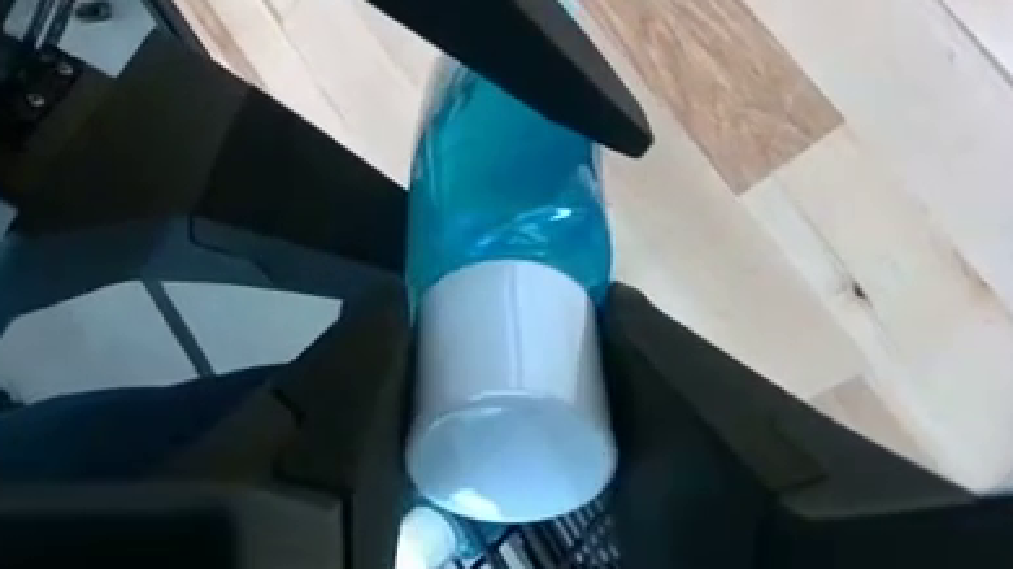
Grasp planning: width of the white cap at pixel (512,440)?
I'd estimate 0.8in.
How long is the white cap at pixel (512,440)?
I'd put the white cap at pixel (512,440) at 1.2in.
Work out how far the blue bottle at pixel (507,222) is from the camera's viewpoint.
The depth is 4.0in.
